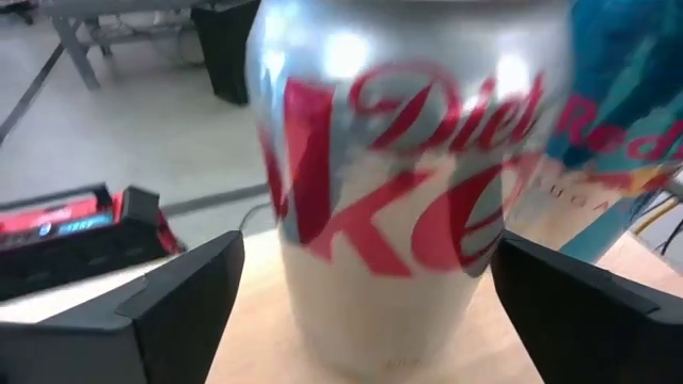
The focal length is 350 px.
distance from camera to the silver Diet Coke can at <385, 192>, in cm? Looks like 6 centimeters.
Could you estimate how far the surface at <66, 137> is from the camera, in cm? Close to 197 centimeters.
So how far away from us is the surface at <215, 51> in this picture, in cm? Looks like 203 centimeters.
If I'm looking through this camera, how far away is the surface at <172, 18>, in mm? Roughly 2814 millimeters.
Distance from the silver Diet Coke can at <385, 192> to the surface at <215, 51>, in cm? Estimated: 225 centimeters.
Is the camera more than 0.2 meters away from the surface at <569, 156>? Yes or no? no
